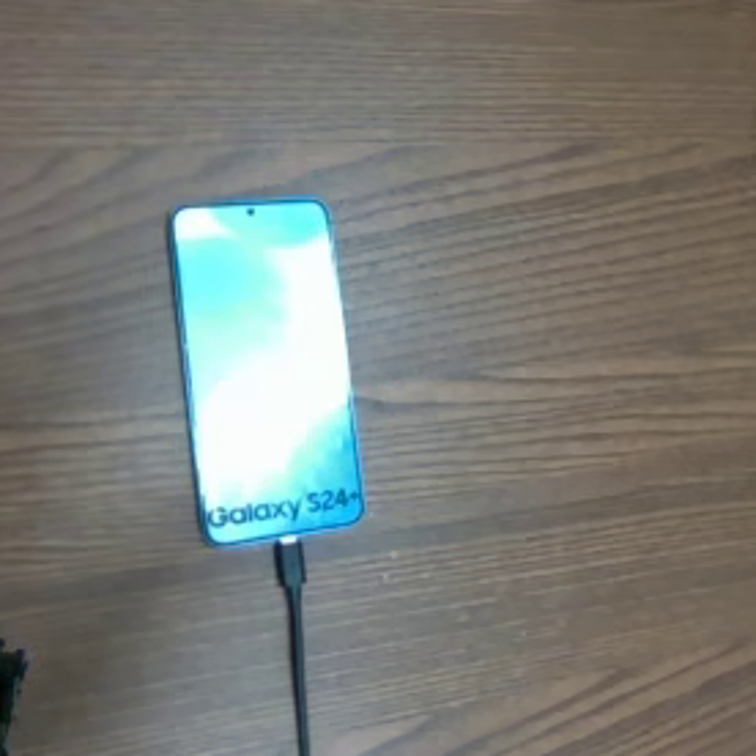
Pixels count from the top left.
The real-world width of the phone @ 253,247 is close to 7.4 centimetres.
